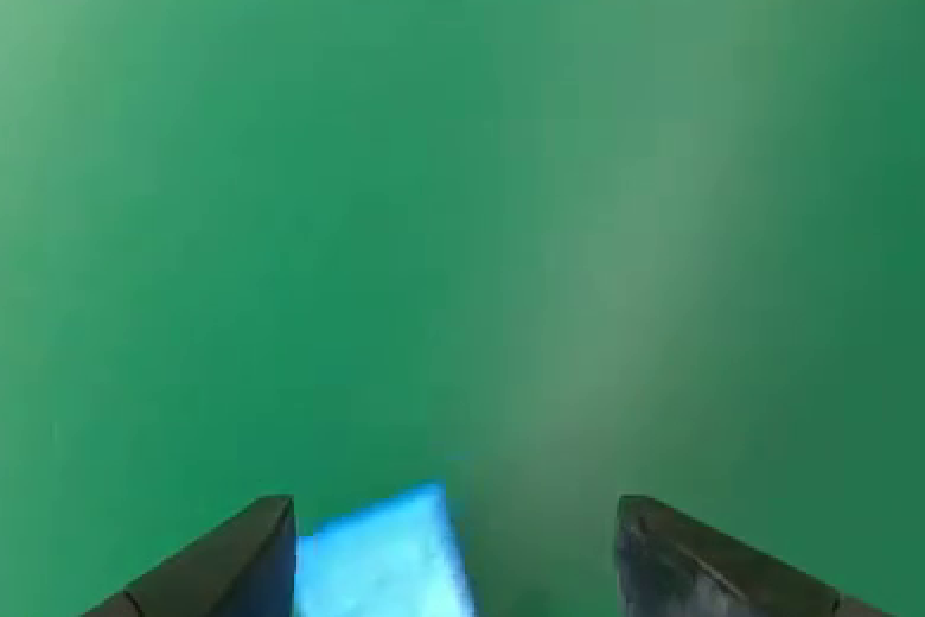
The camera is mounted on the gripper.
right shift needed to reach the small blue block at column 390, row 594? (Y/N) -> N
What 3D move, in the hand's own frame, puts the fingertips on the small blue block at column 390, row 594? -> left by 0.011 m, then down by 0.021 m, then forward by 0.016 m
